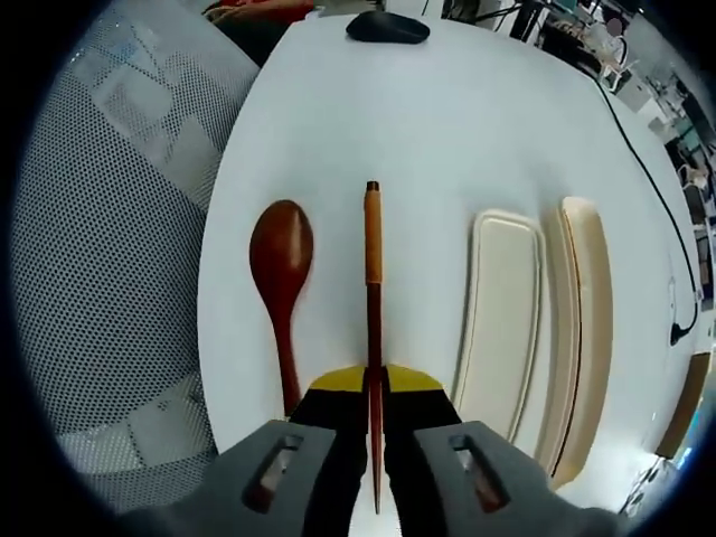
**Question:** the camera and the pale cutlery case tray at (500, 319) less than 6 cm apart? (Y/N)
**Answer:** N

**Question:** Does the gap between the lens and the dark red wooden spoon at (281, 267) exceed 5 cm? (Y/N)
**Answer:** Y

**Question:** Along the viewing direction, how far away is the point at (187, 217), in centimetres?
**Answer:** 14.9 cm

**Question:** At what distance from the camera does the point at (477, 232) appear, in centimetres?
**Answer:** 13.5 cm

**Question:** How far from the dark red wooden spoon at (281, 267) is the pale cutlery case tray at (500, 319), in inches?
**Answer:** 5.2 in

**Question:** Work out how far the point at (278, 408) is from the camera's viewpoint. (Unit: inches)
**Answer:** 4.6 in

